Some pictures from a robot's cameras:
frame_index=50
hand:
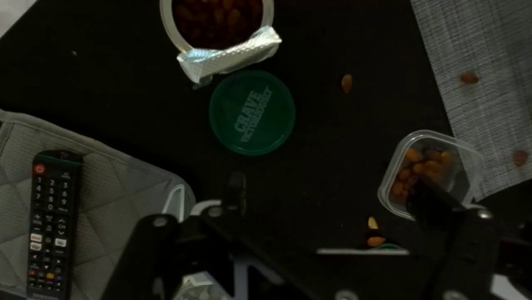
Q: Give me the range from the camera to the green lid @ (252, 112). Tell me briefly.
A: 31.0 centimeters, roughly.
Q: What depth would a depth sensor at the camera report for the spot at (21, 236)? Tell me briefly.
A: About 33.2 centimeters.
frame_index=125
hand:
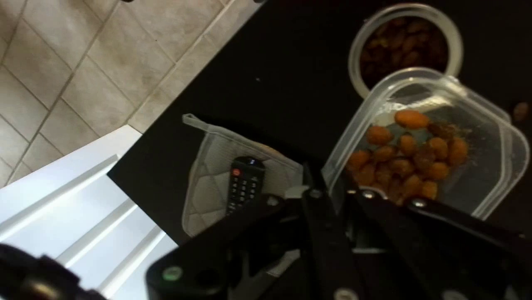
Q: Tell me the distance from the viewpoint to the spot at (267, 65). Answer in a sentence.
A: I'd estimate 35.1 centimeters.
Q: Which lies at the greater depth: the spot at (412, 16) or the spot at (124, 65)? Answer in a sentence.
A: The spot at (124, 65) is more distant.
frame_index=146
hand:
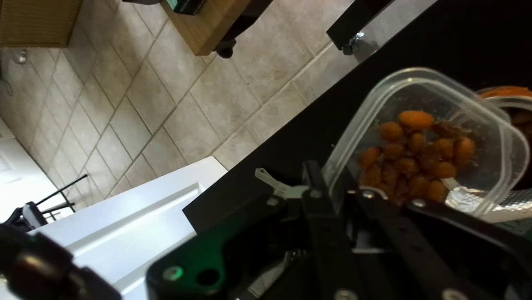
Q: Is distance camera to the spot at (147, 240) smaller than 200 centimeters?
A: Yep
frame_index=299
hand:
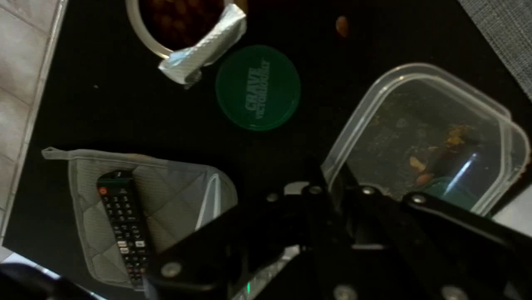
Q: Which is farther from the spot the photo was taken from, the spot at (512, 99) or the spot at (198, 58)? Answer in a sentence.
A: The spot at (512, 99) is the farther one.
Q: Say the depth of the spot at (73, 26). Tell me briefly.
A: Depth: 31.8 centimeters.
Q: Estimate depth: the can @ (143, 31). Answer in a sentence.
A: The can @ (143, 31) sits about 24.8 centimeters away.
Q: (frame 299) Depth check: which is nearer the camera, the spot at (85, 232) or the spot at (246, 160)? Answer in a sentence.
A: The spot at (246, 160) is closer.
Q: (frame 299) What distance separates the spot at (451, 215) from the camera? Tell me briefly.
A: 11.3 centimeters, roughly.
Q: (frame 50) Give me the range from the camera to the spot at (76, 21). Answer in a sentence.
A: The camera is 29.1 centimeters from the spot at (76, 21).
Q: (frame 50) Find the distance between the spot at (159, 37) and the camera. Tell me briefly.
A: Somewhere near 29.5 centimeters.
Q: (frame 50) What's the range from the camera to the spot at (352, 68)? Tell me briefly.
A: Approximately 30.3 centimeters.
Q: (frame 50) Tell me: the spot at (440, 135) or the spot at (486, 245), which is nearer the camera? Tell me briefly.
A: The spot at (486, 245).
